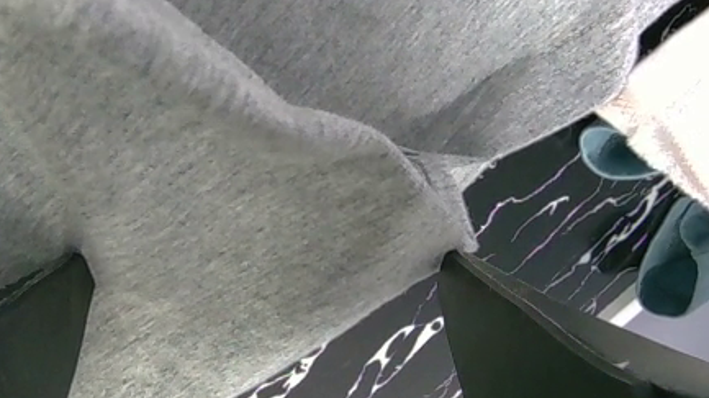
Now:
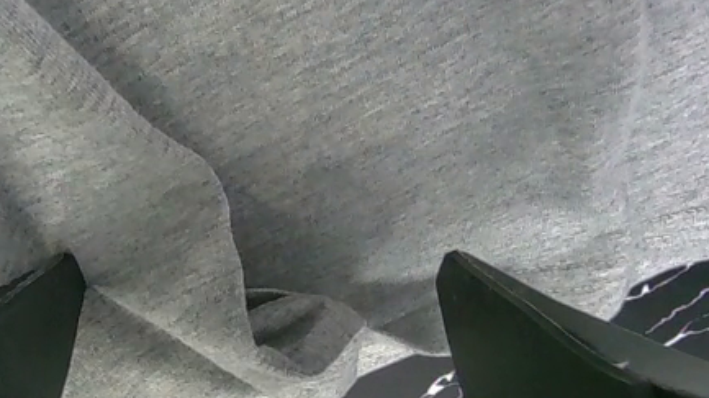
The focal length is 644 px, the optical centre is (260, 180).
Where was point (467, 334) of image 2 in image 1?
on the gripper
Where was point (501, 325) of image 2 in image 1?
on the gripper
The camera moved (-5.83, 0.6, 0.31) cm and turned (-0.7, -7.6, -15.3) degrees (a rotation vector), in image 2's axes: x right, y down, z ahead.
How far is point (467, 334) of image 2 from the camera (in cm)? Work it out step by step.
In image 1: it moves with the camera, so can't triangulate
Depth by eye ≈ 12.5 cm
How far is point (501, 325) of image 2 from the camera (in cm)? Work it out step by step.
In image 1: it moves with the camera, so can't triangulate
Depth by eye ≈ 10.8 cm
